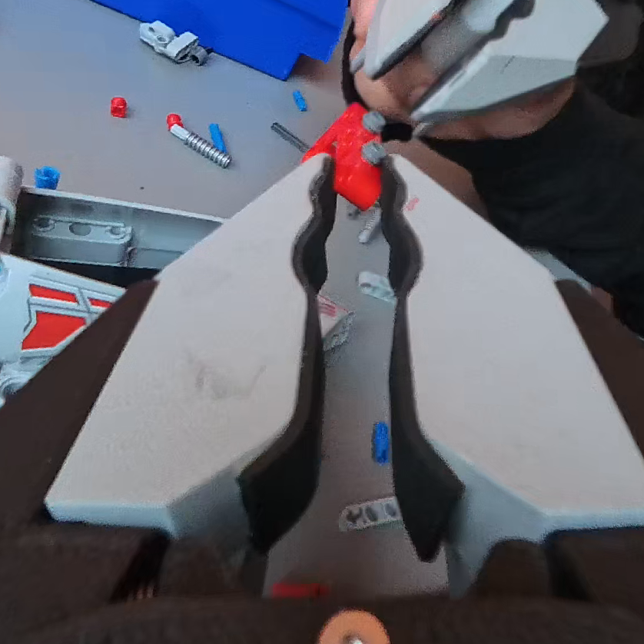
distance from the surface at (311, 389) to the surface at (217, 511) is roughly 18 millimetres
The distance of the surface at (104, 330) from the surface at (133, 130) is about 236 millimetres.
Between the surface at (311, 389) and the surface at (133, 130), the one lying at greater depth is the surface at (133, 130).
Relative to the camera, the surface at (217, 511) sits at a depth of 71 millimetres.
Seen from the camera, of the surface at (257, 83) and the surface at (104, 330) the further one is the surface at (257, 83).
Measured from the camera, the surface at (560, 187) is 341 millimetres away.
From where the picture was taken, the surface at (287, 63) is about 381 millimetres away.
